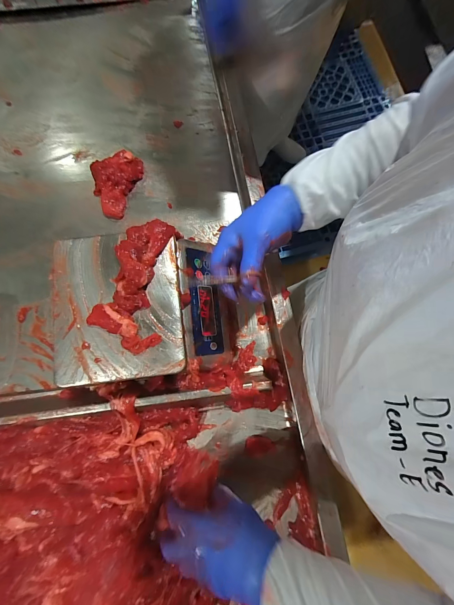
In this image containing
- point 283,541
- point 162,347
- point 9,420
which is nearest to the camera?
point 283,541

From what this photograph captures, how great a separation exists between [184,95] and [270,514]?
87.5cm

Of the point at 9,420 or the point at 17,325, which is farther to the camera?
the point at 17,325

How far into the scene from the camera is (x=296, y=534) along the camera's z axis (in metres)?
0.45

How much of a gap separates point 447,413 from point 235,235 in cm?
28.2

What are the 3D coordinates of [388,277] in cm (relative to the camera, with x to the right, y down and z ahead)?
(11.6, -1.8, 19.6)

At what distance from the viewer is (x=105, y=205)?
1.844ft

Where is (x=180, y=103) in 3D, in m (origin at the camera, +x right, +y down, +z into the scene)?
(-0.108, -0.460, 0.633)

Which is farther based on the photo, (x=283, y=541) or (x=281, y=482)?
(x=281, y=482)

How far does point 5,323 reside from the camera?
53.6 cm

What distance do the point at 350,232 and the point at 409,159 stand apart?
7.2 cm

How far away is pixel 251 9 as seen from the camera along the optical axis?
53.3 cm

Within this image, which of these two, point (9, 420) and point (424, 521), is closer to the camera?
point (424, 521)

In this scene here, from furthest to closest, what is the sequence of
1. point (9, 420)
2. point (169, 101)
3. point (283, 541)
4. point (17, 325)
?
point (169, 101) > point (17, 325) > point (9, 420) > point (283, 541)

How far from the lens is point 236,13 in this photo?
504 millimetres

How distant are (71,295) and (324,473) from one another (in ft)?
1.58

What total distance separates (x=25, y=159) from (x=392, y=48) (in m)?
1.34

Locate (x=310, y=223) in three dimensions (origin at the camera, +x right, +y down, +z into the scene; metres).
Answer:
(0.115, -0.110, 0.379)

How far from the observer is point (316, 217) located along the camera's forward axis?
0.37 m

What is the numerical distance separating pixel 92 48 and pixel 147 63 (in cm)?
14.0

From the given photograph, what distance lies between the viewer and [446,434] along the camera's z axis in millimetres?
150

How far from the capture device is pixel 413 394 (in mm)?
167

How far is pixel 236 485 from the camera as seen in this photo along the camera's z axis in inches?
18.65
